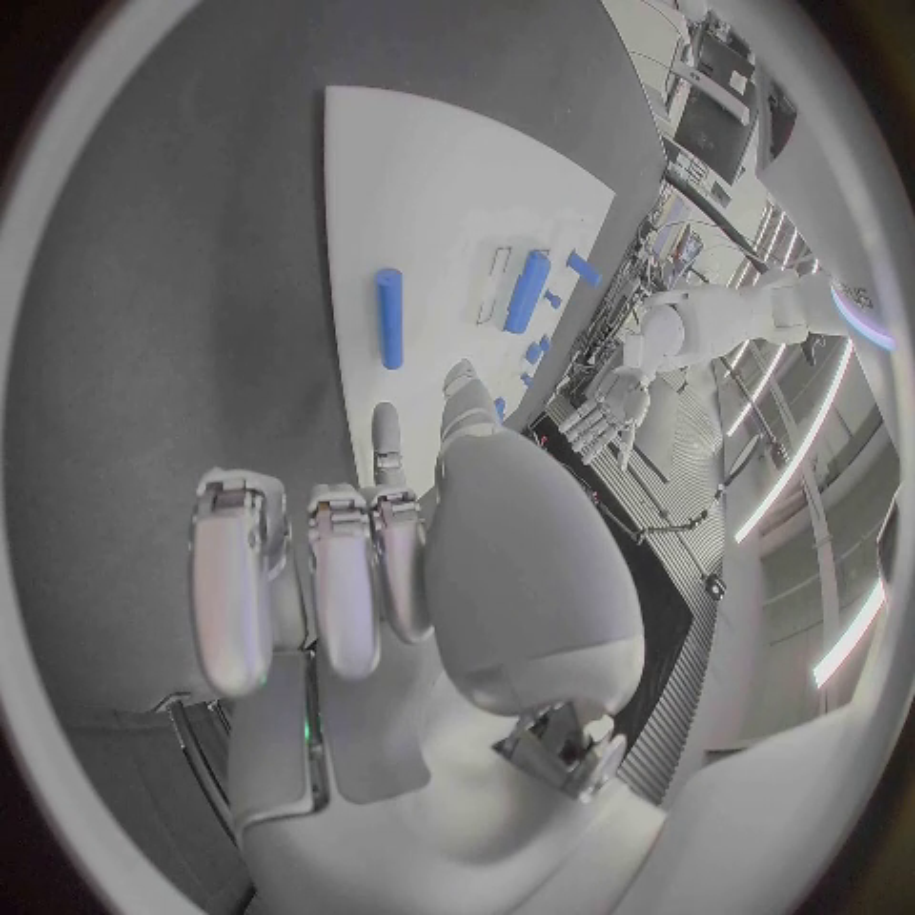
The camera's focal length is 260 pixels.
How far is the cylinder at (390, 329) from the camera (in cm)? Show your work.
Actual size ~ 5.0 cm
Edge pixels: (388, 269), (392, 368)
Size in pixels = sqrt((392 - 388)**2 + (368 - 269)**2) = 99 px
Distance from the camera = focal length * actual size / size in pixels = 260 * 5.0 / 99 = 13.1 cm
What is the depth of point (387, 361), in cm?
15.2
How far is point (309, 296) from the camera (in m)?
0.105
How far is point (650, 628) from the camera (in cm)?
95.5
